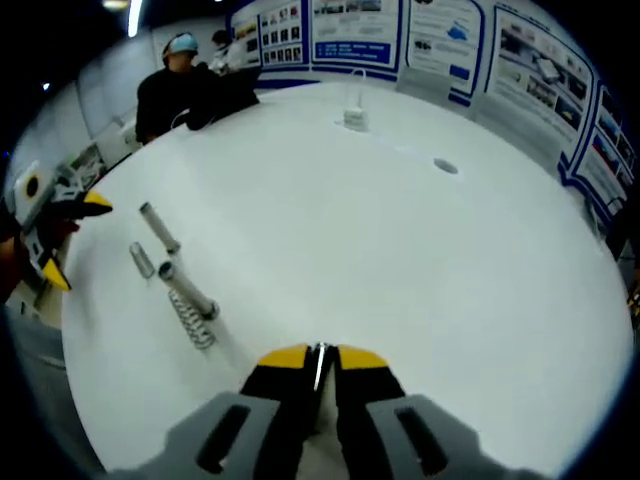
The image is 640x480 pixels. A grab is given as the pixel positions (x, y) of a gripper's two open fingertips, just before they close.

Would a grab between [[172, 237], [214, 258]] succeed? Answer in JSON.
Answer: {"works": false, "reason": "misses"}

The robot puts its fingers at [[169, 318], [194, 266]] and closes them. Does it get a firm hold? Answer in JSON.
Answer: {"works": true}

